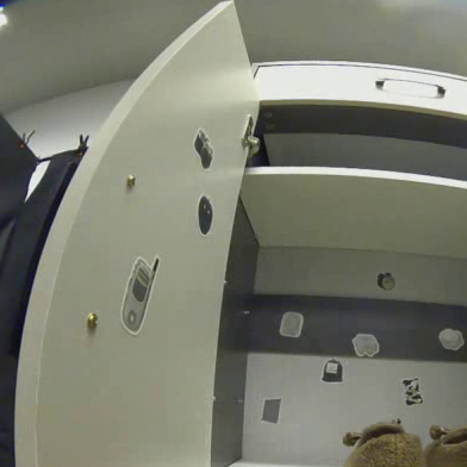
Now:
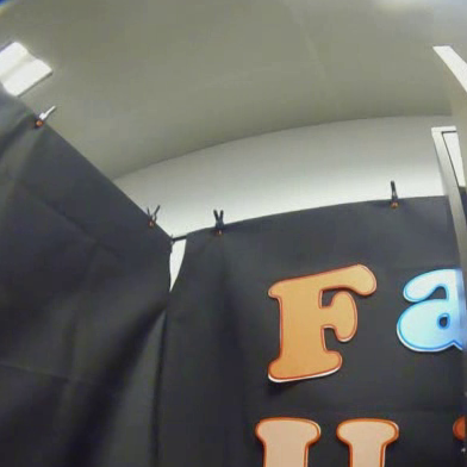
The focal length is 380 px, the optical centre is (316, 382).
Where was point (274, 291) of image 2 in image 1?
hidden
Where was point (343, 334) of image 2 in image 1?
hidden
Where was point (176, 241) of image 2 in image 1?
[42, 161]
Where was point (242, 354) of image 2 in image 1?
hidden
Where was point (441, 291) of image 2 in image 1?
hidden
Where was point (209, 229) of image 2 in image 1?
[72, 151]
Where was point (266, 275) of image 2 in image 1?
hidden
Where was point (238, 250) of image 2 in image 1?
hidden
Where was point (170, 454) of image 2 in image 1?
out of view
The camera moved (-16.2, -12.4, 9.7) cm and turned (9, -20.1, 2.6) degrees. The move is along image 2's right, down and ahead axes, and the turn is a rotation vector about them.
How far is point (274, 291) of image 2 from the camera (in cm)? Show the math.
Same point in image 1: hidden, so can't triangulate
Depth ≈ 97.6 cm
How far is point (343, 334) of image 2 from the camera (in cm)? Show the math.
Same point in image 1: hidden, so can't triangulate
Depth ≈ 89.4 cm
